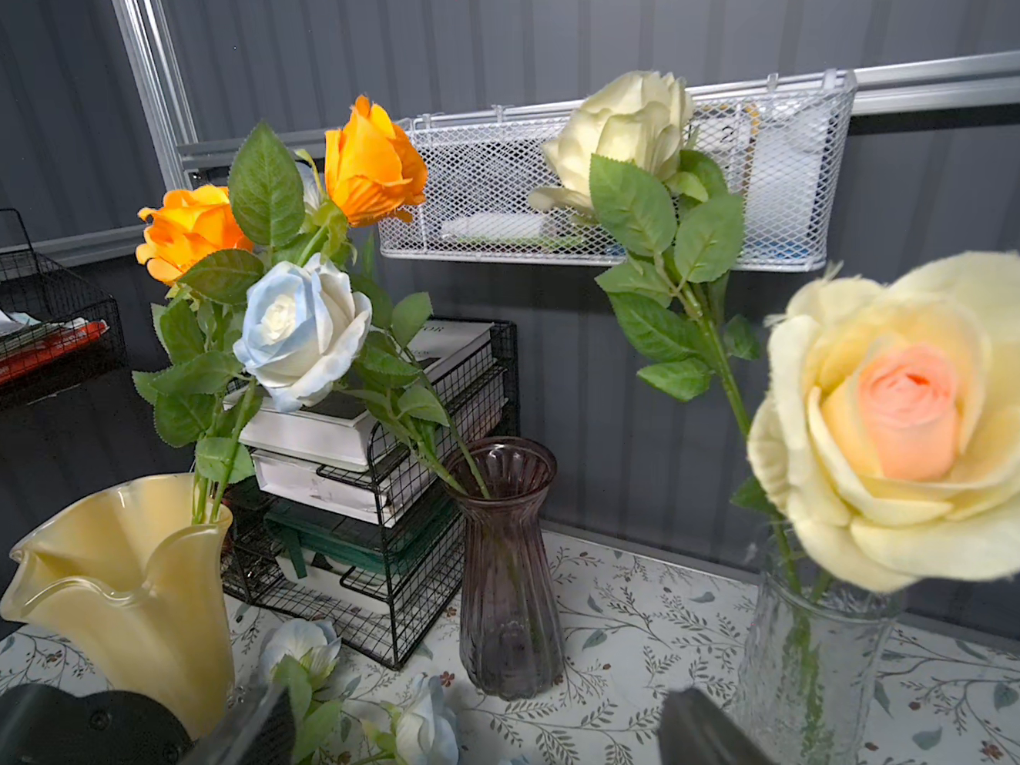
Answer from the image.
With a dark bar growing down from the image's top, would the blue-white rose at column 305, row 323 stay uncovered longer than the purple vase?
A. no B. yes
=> A.
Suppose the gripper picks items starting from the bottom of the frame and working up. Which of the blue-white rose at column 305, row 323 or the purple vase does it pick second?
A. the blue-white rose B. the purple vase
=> A.
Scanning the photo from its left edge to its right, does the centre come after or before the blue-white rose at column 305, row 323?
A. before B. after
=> B.
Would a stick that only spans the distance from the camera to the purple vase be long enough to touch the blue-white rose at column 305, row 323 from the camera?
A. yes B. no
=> A.
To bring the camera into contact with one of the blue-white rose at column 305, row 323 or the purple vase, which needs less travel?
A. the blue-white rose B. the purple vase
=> A.
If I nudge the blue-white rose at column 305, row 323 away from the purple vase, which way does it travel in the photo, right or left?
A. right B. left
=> B.
